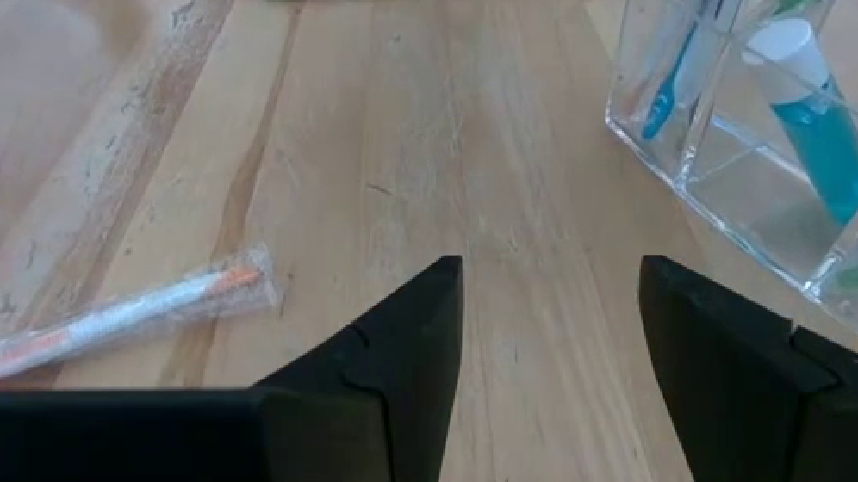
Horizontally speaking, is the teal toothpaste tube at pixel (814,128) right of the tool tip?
yes
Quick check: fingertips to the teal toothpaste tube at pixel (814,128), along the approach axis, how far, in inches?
about 3.7 in
